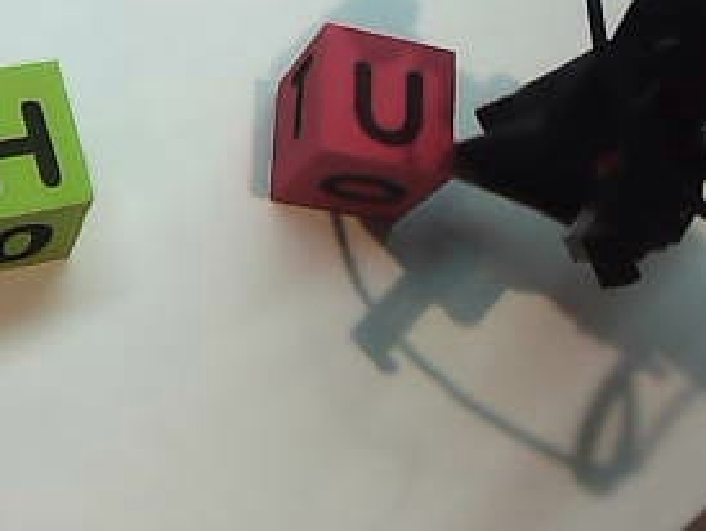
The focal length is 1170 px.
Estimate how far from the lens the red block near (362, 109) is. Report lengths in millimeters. The z-distance from the camera to the red block near (362, 109) is 402 mm.
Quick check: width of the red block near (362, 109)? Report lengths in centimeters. The breadth of the red block near (362, 109) is about 6.7 cm.
